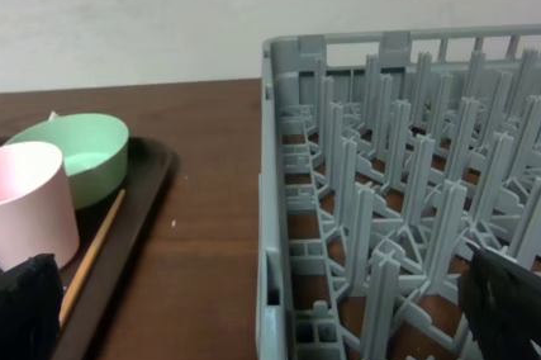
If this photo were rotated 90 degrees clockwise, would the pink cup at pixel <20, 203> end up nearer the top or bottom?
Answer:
top
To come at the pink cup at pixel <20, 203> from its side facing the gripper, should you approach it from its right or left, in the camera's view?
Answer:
right
